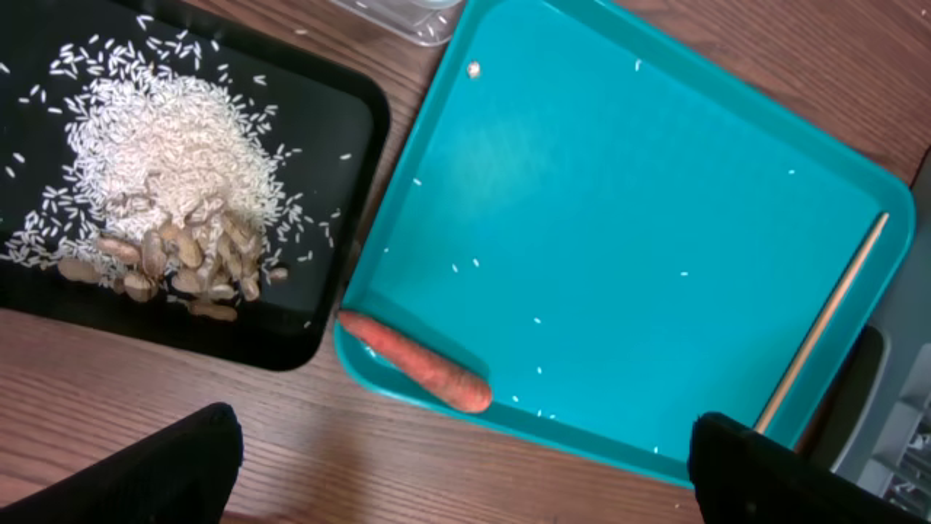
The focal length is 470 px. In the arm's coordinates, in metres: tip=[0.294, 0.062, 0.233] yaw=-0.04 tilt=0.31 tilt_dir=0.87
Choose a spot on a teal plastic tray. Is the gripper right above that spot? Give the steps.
Teal plastic tray: pixel (626, 223)
Spot straight below the gripper: (399, 240)
Gap right in the picture ≈ 0.166 m
Gap up in the picture ≈ 0.009 m
Picture right, in the arm's axes = (cos(yaw), sin(yaw)) = (cos(-0.04), sin(-0.04)) = (0.999, -0.040)
Picture up, in the arm's axes = (-sin(yaw), cos(yaw)) = (0.040, 0.999)
Move = gap right × picture right + gap up × picture up = 0.166 × (0.999, -0.040) + 0.009 × (0.040, 0.999) = (0.166, 0.002) m
New position = tip + move = (0.294, 0.062) + (0.166, 0.002) = (0.460, 0.064) m
Length of the move = √(0.166² + 0.002²) = 0.166 m
Lined up (within 0.02 m)? 0.166 ≥ 0.02, so no
